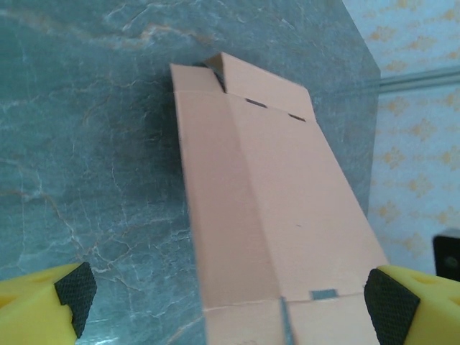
1. sideways offset the box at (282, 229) vs gripper
32 mm to the right.
2. What is the remaining forward travel for the fingers to reach the box?
72 mm.
